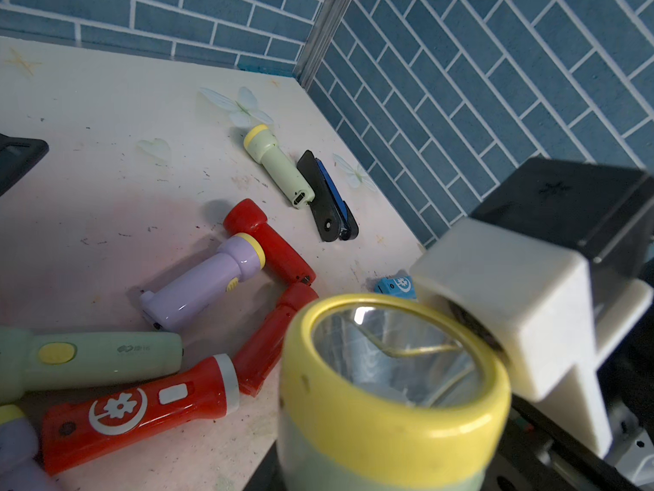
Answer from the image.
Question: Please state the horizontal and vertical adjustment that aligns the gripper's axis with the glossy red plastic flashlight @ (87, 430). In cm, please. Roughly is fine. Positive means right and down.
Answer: -17, 8

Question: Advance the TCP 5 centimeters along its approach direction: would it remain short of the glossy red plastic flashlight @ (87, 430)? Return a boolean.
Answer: True

